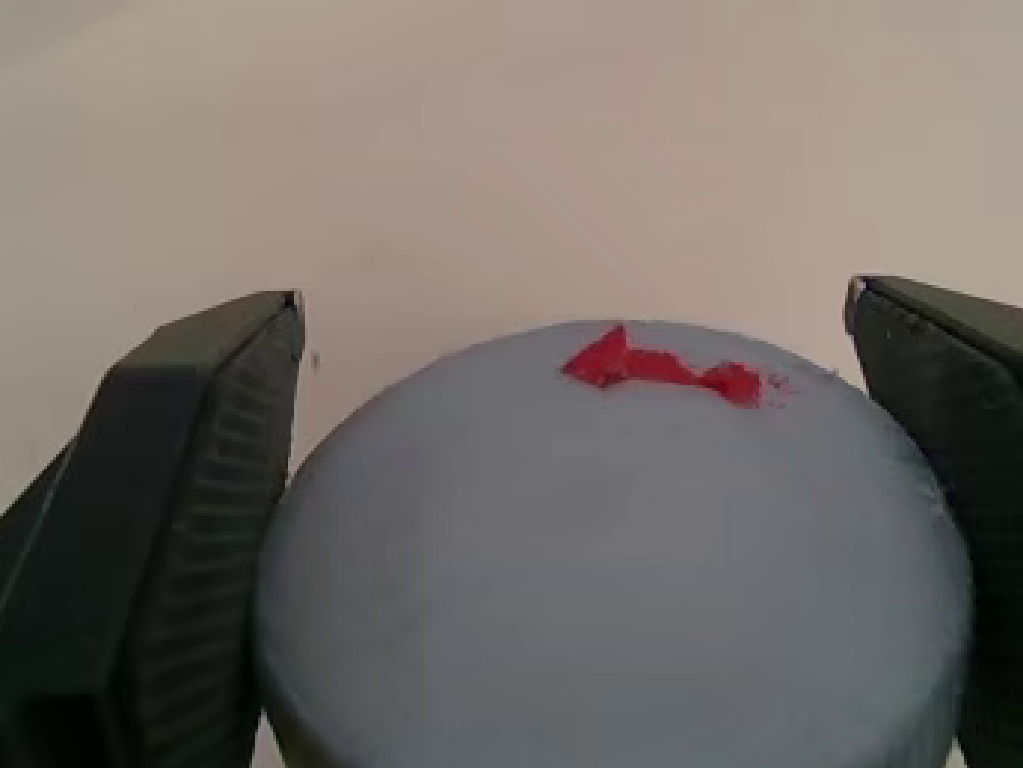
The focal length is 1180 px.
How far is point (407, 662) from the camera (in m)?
0.07
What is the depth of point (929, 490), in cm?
7.9
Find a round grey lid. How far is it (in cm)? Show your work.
Pixel: (612, 630)
Opposite edges: (259, 636), (968, 636)
Size in the image = 968 - 259 = 709 px
Physical size ≈ 4.3 cm
Distance = focal length × physical size / size in the image = 1180 × 4.3 / 709 = 7.2 cm
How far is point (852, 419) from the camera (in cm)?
8.3
